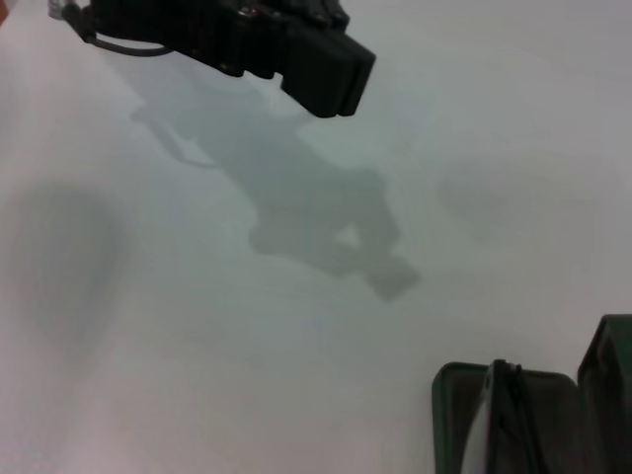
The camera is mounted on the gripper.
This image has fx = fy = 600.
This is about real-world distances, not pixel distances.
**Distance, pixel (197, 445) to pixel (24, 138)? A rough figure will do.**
191 millimeters

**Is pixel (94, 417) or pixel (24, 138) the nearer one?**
Pixel (94, 417)

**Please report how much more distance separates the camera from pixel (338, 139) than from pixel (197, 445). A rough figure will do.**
104 millimeters

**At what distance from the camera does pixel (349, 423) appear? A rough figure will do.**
255 millimeters

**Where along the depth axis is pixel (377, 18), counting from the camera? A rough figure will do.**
411 millimeters

